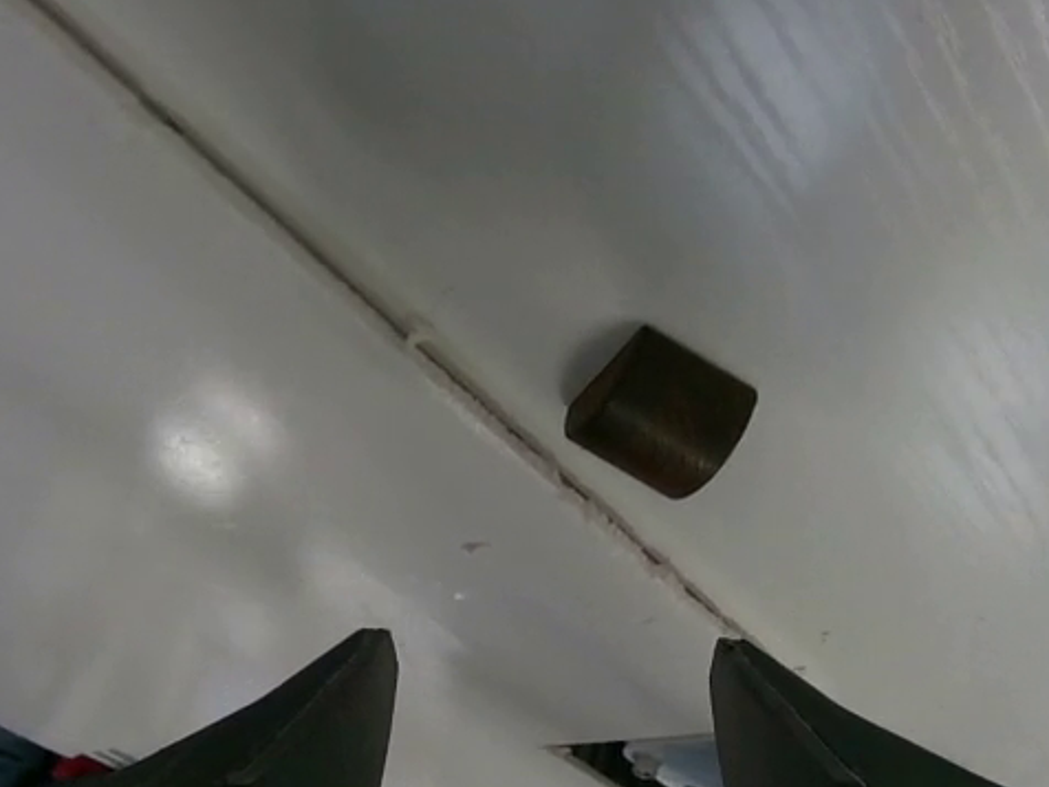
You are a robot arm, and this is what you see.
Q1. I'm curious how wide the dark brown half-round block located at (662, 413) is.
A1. 3.2 centimetres.

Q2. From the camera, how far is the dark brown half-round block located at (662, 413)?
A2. 17.8 centimetres.

